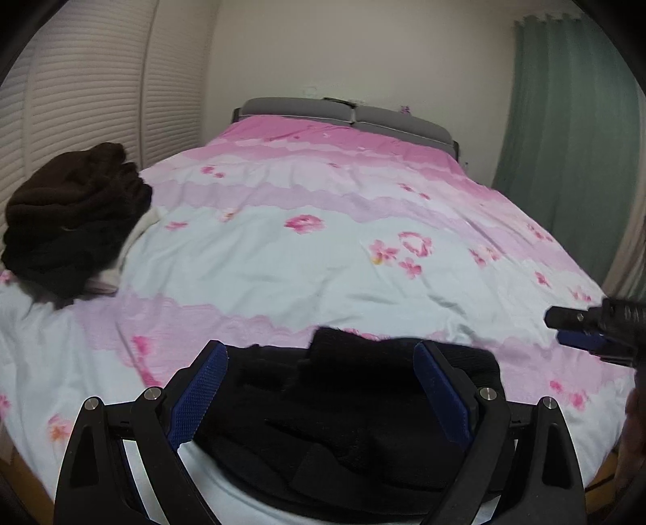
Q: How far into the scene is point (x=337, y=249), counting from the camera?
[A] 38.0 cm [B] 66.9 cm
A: [A] 38.0 cm
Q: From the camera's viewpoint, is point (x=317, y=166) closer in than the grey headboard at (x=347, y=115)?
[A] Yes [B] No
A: [A] Yes
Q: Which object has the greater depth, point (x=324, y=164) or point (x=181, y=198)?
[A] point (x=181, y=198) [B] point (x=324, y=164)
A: [B] point (x=324, y=164)
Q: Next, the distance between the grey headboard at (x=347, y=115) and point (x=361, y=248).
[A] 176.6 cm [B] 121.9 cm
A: [A] 176.6 cm
